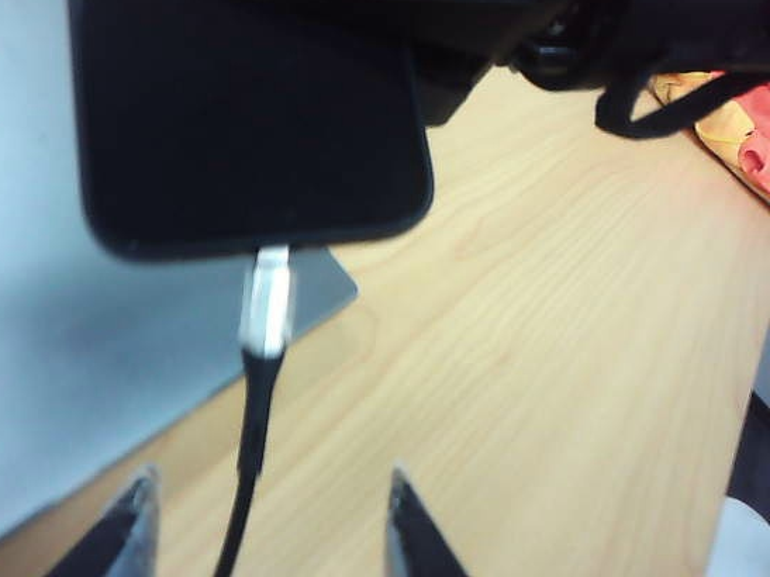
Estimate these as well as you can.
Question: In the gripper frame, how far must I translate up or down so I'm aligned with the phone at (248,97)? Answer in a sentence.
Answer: In the end effector frame, the vertical misalignment between the approach axis and the phone at (248,97) is 3.7 cm up.

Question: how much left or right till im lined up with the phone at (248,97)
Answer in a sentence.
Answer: I need to move sideways to line up with the phone at (248,97), and the move is 1.0 cm left.

